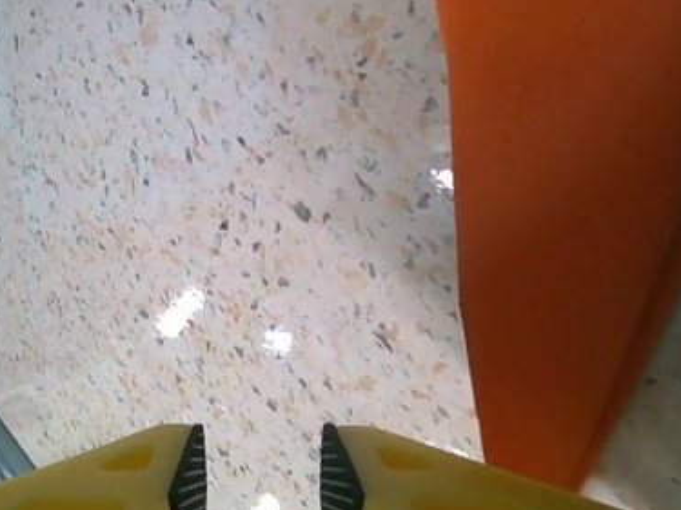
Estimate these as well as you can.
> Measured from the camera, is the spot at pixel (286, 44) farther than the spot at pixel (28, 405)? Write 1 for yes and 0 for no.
0
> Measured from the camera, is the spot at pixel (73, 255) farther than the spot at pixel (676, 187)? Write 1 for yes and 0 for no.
1
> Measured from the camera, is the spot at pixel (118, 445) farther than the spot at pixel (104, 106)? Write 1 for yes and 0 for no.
0
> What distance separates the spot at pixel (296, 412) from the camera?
14.1 centimeters
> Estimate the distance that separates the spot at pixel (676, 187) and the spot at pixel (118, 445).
6.6 centimeters
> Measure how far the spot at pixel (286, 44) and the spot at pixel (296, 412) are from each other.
7.1 centimeters
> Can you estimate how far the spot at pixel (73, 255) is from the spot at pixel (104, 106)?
5.5 centimeters
